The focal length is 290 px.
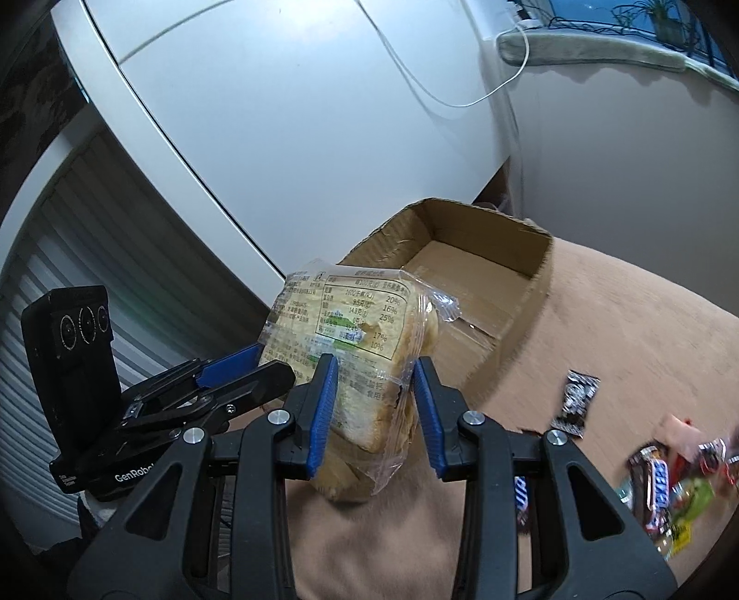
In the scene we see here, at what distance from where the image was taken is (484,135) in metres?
0.526

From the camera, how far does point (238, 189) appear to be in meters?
0.269

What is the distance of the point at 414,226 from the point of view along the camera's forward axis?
12.55 inches

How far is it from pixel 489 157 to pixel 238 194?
0.550 m

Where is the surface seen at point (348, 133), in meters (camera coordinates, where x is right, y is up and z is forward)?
(-0.031, 0.207, 0.330)

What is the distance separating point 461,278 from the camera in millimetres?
285

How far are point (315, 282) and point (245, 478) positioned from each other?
4.62 inches

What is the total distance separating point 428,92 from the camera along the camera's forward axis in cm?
38.6

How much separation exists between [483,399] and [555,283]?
0.434 feet

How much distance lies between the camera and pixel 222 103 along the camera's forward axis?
0.217m

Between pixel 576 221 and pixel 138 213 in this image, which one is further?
pixel 576 221

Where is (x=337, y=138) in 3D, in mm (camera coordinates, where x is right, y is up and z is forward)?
(-45, 196, 323)

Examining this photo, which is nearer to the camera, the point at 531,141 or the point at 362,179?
the point at 362,179

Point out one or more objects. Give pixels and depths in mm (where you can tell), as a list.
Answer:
- tan-covered table (601, 333): 184 mm
- open cardboard box (485, 277): 271 mm
- clear-wrapped bread packet (351, 342)

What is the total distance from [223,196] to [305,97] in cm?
15.2

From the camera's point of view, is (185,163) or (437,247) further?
(437,247)

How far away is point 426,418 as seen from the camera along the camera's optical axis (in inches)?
3.30

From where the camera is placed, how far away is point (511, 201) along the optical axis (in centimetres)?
73.4
